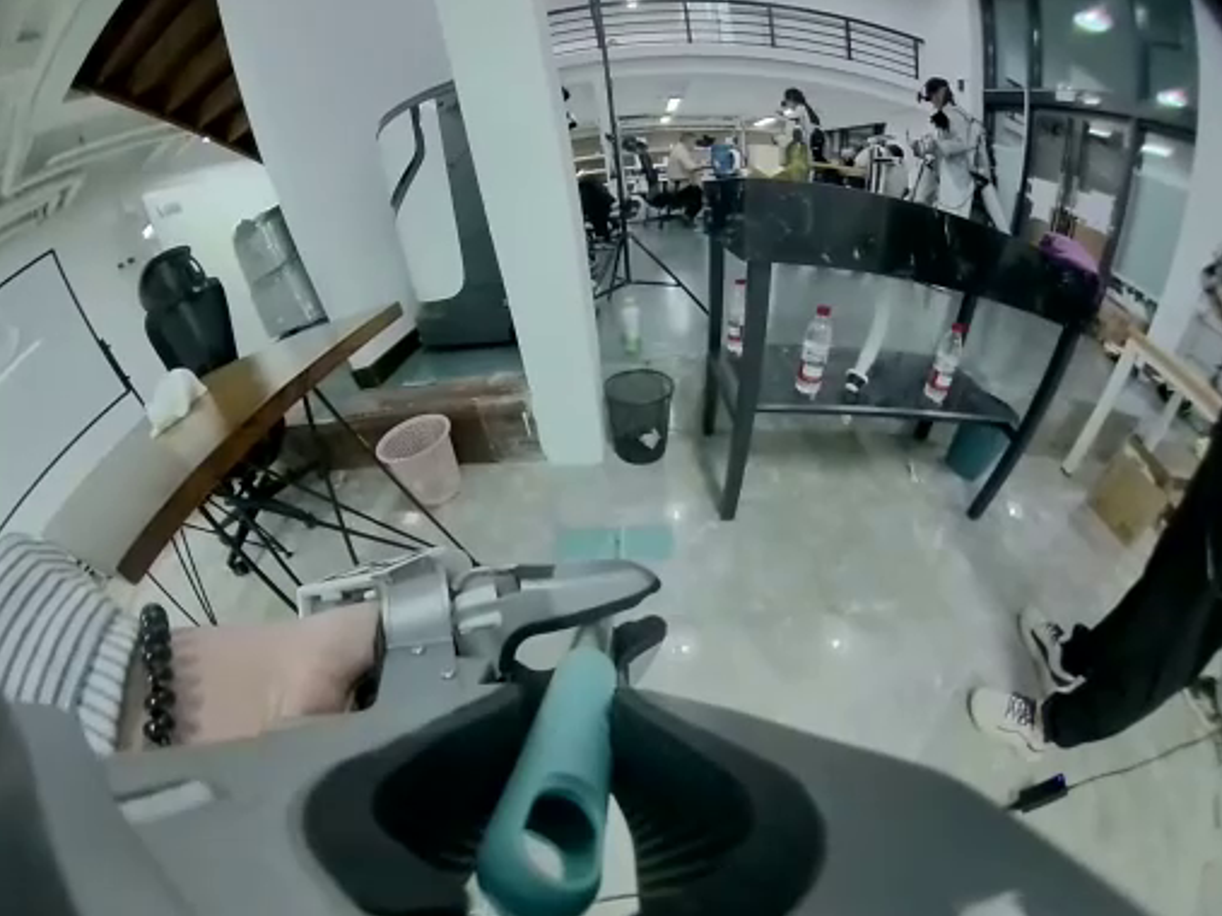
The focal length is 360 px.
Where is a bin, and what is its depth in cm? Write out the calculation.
Position in the image: (639, 415)
Edge pixels: (639, 367), (639, 464)
Size in pixels = 464 - 367 = 97 px
True size: about 33.3 cm
Distance from the camera = focal length * true size / size in pixels = 360 * 33.3 / 97 = 123.6 cm
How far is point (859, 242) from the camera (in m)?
0.448
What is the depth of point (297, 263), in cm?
180.6
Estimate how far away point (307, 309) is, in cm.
197.6
